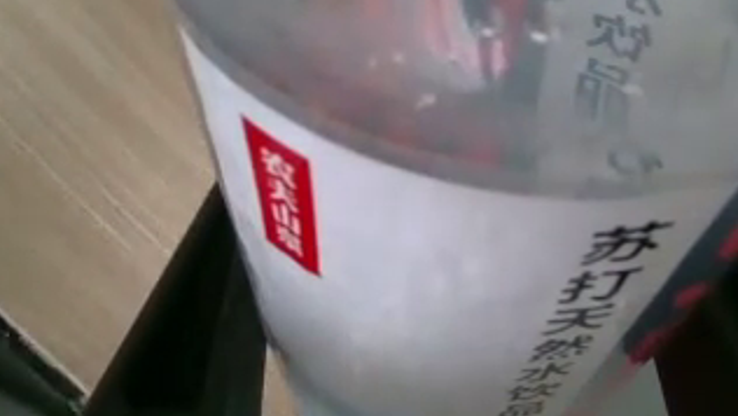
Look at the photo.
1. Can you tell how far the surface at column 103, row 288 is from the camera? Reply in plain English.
The camera's distance to the surface at column 103, row 288 comes out to 15.3 in.
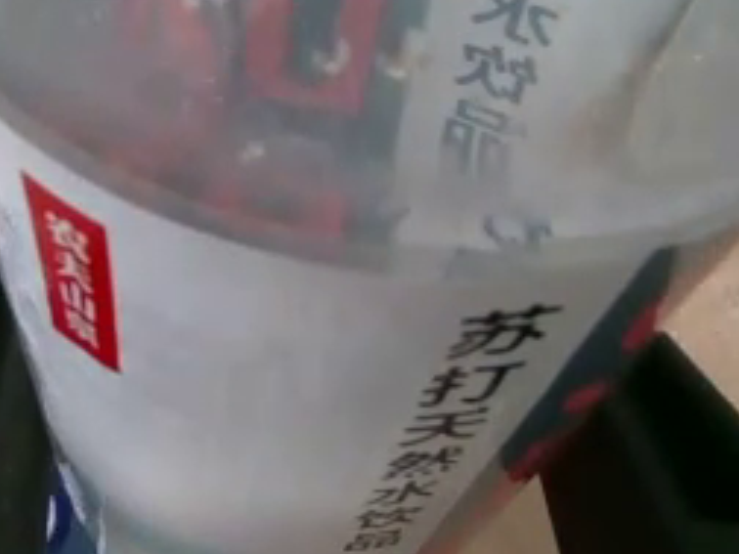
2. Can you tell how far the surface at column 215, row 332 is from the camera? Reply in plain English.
The camera's distance to the surface at column 215, row 332 comes out to 2.4 in.
